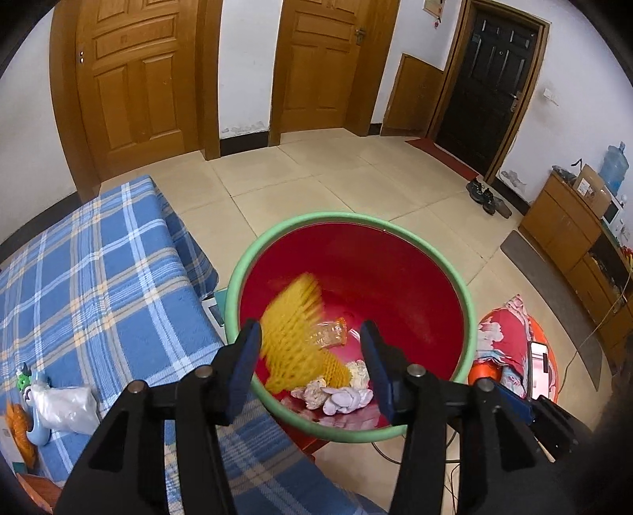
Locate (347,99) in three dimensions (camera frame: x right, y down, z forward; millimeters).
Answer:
(305, -1464, 1827)

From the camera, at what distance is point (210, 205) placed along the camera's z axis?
3.606ft

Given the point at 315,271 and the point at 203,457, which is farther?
the point at 315,271

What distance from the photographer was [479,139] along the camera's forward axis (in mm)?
1877

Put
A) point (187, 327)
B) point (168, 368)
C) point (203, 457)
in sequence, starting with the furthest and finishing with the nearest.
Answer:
1. point (187, 327)
2. point (168, 368)
3. point (203, 457)

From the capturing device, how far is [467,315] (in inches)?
8.15

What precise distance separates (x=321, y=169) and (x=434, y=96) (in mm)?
1825

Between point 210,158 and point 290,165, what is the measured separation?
21.07 inches

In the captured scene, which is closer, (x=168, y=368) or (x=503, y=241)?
(x=168, y=368)

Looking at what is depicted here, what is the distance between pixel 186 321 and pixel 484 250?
4.948 feet

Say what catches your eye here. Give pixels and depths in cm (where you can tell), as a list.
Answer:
- clear wrapper (330, 332)
- plaid-covered counter (99, 277)
- red basin (395, 277): 32.2 cm

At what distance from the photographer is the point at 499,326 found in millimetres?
290

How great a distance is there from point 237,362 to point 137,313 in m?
0.130

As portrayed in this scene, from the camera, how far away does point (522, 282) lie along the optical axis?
3.484 feet

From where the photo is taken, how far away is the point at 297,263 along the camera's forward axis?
30.5 cm

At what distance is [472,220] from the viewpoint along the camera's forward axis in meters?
1.368

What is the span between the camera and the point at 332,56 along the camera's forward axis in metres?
1.406

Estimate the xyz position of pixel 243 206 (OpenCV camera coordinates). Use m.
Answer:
(-0.340, -0.266, 1.117)
